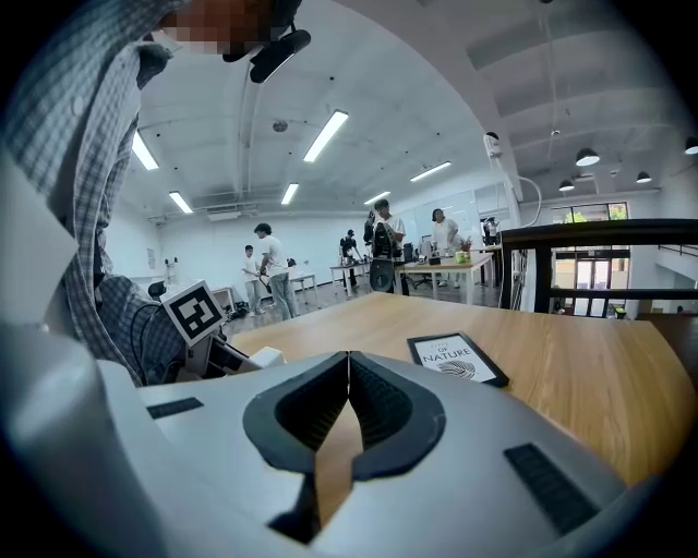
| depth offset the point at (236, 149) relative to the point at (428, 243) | 0.3m. |
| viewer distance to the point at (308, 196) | 5.2m. |
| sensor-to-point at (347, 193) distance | 5.7m. |
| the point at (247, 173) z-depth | 3.3m. |
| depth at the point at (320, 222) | 5.4m. |
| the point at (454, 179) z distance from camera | 4.0m. |
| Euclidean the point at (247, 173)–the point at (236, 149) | 0.9m. |
